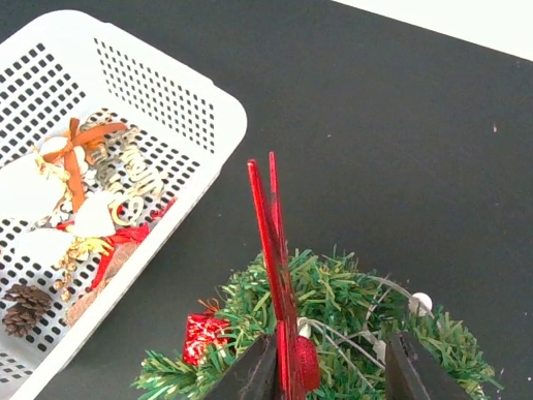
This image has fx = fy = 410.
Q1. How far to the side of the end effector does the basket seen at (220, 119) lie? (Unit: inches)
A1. Looks like 4.7 inches left.

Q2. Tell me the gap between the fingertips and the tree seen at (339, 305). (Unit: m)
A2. 0.116 metres away.

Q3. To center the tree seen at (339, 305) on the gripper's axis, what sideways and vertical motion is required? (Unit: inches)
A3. The gripper should go 0.1 inches right and 2.5 inches down.

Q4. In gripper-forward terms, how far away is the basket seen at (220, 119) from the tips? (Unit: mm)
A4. Around 351 millimetres to go.

